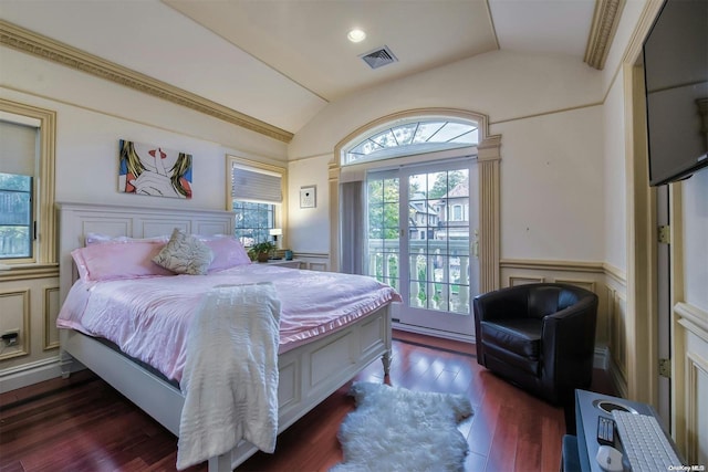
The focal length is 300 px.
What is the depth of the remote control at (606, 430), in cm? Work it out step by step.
Edge pixels: (606, 416), (605, 444)
True size across the view ≈ 10.2 cm
Size in pixels = √((606 - 605)² + (444 - 416)²) = 28 px
Depth = focal length × true size / size in pixels = 300 × 10.2 / 28 = 109.3 cm
